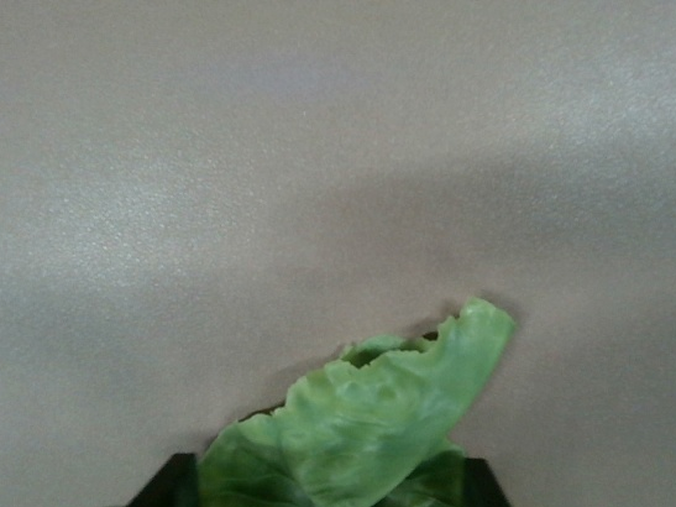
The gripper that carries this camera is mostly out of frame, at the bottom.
Does the hand have to go higher or lower in its camera image to point at the green lettuce near (x=356, y=477)? Reply in plain English. Up.
Tell me the sideways offset of the green lettuce near (x=356, y=477) relative to the end effector. I need it in cm. A rough figure will do. Reply in plain English. It comes to 1 cm to the right.
